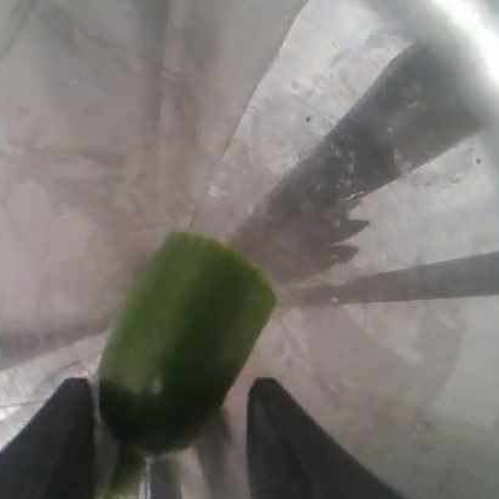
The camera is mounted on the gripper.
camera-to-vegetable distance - 11.4 cm
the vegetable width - 2.7 cm
